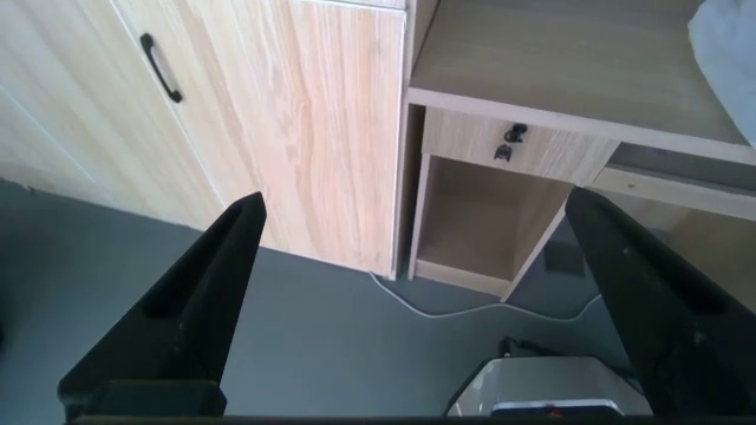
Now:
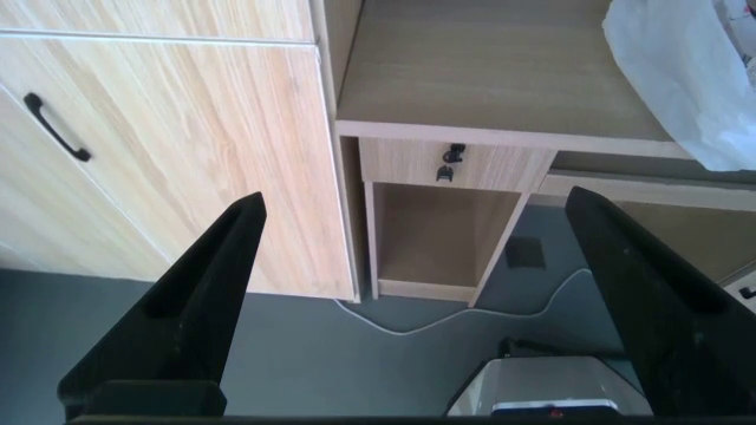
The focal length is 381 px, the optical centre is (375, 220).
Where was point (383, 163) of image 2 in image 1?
[444, 136]
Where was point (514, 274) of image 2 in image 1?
[551, 277]
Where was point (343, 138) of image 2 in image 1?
[411, 106]
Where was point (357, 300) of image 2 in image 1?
[392, 277]
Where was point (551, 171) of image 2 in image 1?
[609, 165]
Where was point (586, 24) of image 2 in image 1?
[668, 25]
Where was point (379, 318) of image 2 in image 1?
[411, 298]
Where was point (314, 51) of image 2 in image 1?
[402, 16]
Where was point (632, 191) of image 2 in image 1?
[692, 196]
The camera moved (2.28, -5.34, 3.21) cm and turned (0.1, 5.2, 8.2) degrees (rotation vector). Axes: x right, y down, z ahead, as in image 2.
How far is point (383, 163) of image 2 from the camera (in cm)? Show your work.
Match in image 1: (444, 136)
Lens distortion: small
With the camera's turn undone = (444, 136) rotated by (-0.1, -5.2, -8.2) degrees = (396, 131)
Parallax in y = 131 - 163 = -32 px
Pixels from centre = 131 - 220 = -89 px
Depth = (focal length * move down - pixels from centre * move ahead) / parallax = (381 * (-5.34) - (-89) * 3.21) / (-32) = (-2034.54 - (-285.69)) / (-32) = -1748.85 / (-32) = 54.7 cm
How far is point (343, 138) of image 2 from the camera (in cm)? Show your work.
Match in image 1: (411, 106)
Lens distortion: small
With the camera's turn undone = (411, 106) rotated by (-0.1, -5.2, -8.2) degrees = (360, 106)
Parallax in y = 106 - 138 = -32 px
Pixels from centre = 106 - 220 = -114 px
Depth = (focal length * move down - pixels from centre * move ahead) / parallax = (381 * (-5.34) - (-114) * 3.21) / (-32) = (-2034.54 - (-365.94)) / (-32) = -1668.6 / (-32) = 52.1 cm
